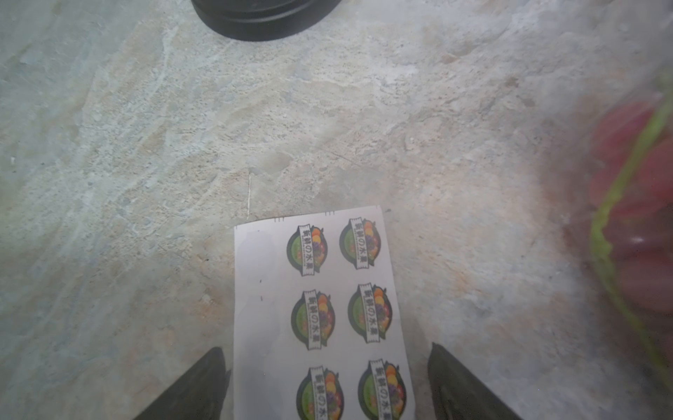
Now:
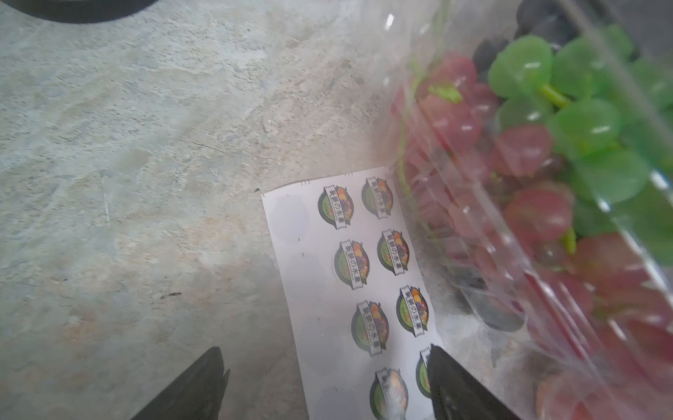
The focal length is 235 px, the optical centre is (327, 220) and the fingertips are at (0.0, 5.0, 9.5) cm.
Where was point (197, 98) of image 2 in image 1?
[342, 110]
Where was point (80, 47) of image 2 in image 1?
[253, 61]
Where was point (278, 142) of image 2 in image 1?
[419, 163]
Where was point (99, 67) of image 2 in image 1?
[264, 77]
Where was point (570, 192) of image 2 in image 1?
out of view
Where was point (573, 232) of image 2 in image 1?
out of view
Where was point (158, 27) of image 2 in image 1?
[317, 44]
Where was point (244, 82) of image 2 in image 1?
[390, 97]
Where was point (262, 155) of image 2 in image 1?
[399, 175]
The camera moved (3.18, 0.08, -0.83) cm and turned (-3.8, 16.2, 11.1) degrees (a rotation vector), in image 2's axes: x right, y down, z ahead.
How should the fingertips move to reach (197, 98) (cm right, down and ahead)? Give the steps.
Match in image 1: (342, 110)
Lens distortion: small
Corrected for the turn = (342, 110) rotated by (3.8, -16.2, -11.1) degrees = (249, 92)
Shift in x = 249 - 197 = 52 px
Pixels from centre = 249 - 327 = -78 px
Depth = (focal length * move right - pixels from centre * move ahead) / shift = (235 * 3.18 - (-78) * (-0.83)) / 52 = (747.3 - 64.74) / 52 = 682.56 / 52 = 13.1 cm
Right of the camera: about -7.2 cm
Down from the camera: about -6.4 cm
Offset = (right, down, depth) - fingertips = (-7.2, -6.4, 13.1) - (0.0, 5.0, 9.5) = (-7.2, -11.4, 3.6) cm
Would closing now pinch that exact spot? no
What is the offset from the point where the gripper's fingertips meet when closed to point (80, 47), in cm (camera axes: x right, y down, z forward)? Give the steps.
Match in image 1: (253, 61)
Lens distortion: small
Corrected for the turn = (253, 61) rotated by (3.8, -16.2, -11.1) degrees = (123, 35)
Shift in x = 123 - 80 = 43 px
Pixels from centre = 123 - 327 = -204 px
Depth = (focal length * move right - pixels from centre * move ahead) / shift = (235 * 3.18 - (-204) * (-0.83)) / 43 = (747.3 - 169.32) / 43 = 577.98 / 43 = 13.4 cm
Right of the camera: about -14.0 cm
Down from the camera: about -9.3 cm
Offset = (right, down, depth) - fingertips = (-14.0, -9.3, 13.4) - (0.0, 5.0, 9.5) = (-14.0, -14.3, 3.9) cm
Would closing now pinch that exact spot? no
